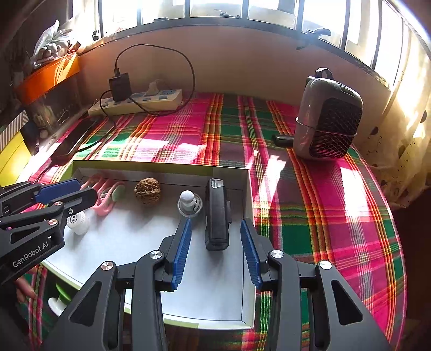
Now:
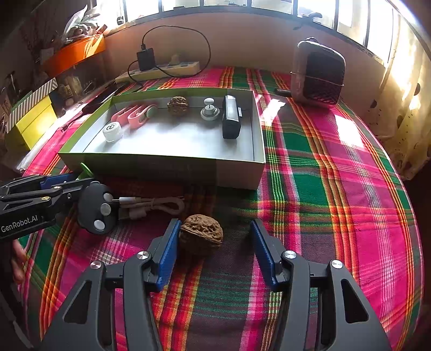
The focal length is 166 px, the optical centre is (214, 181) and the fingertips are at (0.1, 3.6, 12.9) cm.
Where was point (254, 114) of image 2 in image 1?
[247, 209]
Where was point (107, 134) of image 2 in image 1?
[72, 227]
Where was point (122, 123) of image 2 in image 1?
[87, 204]
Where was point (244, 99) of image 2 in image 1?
[236, 179]
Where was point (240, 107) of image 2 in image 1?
[229, 196]
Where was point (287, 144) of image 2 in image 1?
[285, 246]
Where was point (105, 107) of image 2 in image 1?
[68, 171]
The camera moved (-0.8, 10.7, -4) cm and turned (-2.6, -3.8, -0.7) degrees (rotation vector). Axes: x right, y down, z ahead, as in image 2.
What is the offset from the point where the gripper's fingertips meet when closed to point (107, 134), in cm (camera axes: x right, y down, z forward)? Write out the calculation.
Match in image 1: (72, 227)
Lens distortion: too large to triangulate
Depth by eye ≈ 18.1 cm
Right of the camera ≈ -14.2 cm
Down from the camera ≈ -6.2 cm
From the fingertips = (right, down, depth) - fingertips = (-14.2, -6.2, 18.1) - (0.1, 3.6, 12.9) = (-14.3, -9.8, 5.2) cm
Between the fingers? no
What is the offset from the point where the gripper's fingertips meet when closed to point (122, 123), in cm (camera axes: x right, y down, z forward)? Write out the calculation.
Match in image 1: (87, 204)
Lens distortion: too large to triangulate
Depth by eye ≈ 21.2 cm
Right of the camera ≈ -13.9 cm
Down from the camera ≈ -8.7 cm
From the fingertips = (right, down, depth) - fingertips = (-13.9, -8.7, 21.2) - (0.1, 3.6, 12.9) = (-14.0, -12.3, 8.3) cm
Between the fingers? no
